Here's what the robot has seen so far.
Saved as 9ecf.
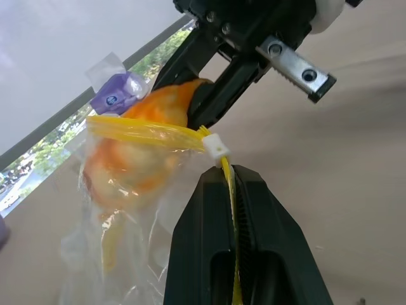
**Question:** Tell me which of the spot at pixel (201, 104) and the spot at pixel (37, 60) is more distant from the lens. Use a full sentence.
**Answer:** Looking at the spot at pixel (201, 104) and the spot at pixel (37, 60), the one further back is the spot at pixel (37, 60).

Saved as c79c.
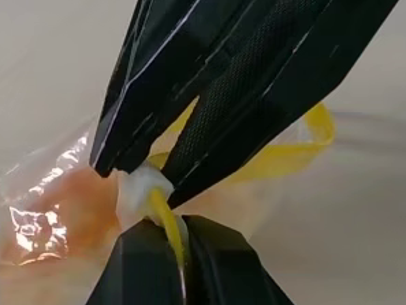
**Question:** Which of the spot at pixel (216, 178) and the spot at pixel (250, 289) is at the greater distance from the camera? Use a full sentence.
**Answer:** As for the spot at pixel (216, 178) and the spot at pixel (250, 289), the farther away is the spot at pixel (216, 178).

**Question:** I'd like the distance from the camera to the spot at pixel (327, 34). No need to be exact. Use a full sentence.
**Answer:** The spot at pixel (327, 34) sits 11 centimetres from the camera.

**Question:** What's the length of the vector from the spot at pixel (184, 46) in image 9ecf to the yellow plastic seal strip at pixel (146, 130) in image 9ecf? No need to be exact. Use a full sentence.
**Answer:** The yellow plastic seal strip at pixel (146, 130) in image 9ecf lies at a distance from the spot at pixel (184, 46) in image 9ecf of about 7 centimetres.

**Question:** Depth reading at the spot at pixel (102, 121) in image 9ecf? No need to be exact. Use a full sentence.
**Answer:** The depth at the spot at pixel (102, 121) in image 9ecf is 12 centimetres.

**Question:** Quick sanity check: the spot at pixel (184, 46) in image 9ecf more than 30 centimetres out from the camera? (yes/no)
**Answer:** no

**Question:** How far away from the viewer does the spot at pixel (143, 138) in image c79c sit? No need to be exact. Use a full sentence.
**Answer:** The image puts the spot at pixel (143, 138) in image c79c at a depth of 10 centimetres.

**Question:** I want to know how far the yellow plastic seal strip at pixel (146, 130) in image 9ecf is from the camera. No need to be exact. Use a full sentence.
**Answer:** The yellow plastic seal strip at pixel (146, 130) in image 9ecf appears at a camera distance of 11 centimetres.

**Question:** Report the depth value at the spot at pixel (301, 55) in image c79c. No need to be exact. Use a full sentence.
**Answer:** The depth of the spot at pixel (301, 55) in image c79c is 11 centimetres.

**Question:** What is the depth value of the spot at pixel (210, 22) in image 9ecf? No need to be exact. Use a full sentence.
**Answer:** Measured from the camera, the spot at pixel (210, 22) in image 9ecf is 13 centimetres away.

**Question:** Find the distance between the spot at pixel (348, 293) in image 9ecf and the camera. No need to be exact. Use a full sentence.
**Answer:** The camera sees the spot at pixel (348, 293) in image 9ecf at a depth of 12 centimetres.

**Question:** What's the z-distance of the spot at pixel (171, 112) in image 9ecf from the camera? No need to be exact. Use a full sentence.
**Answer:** The z-distance from the camera to the spot at pixel (171, 112) in image 9ecf is 13 centimetres.

